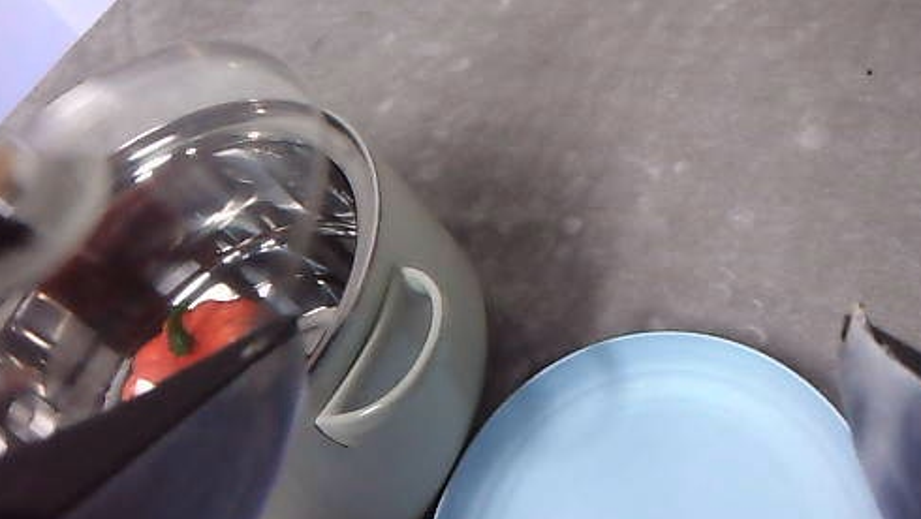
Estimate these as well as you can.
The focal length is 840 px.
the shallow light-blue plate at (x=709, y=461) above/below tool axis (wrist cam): down: 0.19m
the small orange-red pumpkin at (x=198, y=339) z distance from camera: 0.42m
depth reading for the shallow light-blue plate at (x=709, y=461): 0.39m
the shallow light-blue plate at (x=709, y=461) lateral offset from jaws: right: 0.06m
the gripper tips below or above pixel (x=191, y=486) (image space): above
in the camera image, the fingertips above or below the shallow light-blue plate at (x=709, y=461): above
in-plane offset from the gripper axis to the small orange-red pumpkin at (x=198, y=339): left: 0.18m, down: 0.15m
